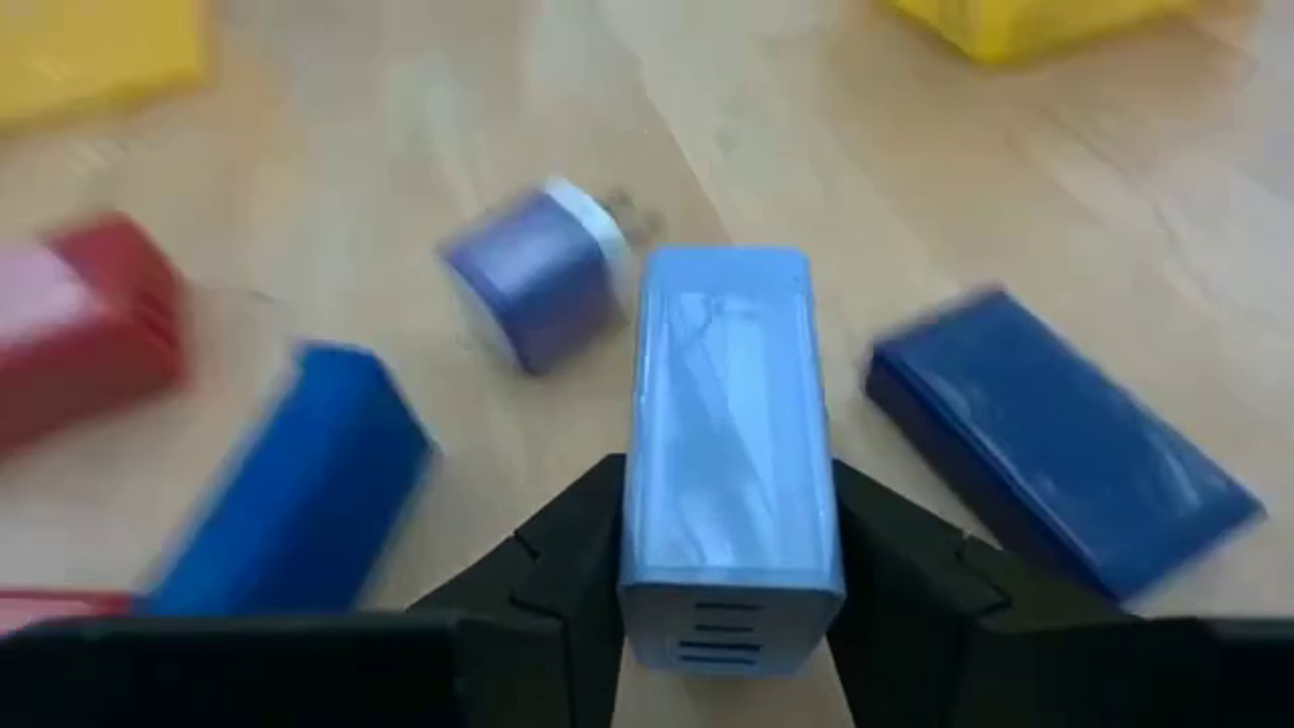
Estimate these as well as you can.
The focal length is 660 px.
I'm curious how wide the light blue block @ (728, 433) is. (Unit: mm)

around 25 millimeters

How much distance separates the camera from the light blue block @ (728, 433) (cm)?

around 8.2 centimeters

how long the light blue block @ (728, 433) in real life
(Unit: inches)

around 2.5 inches

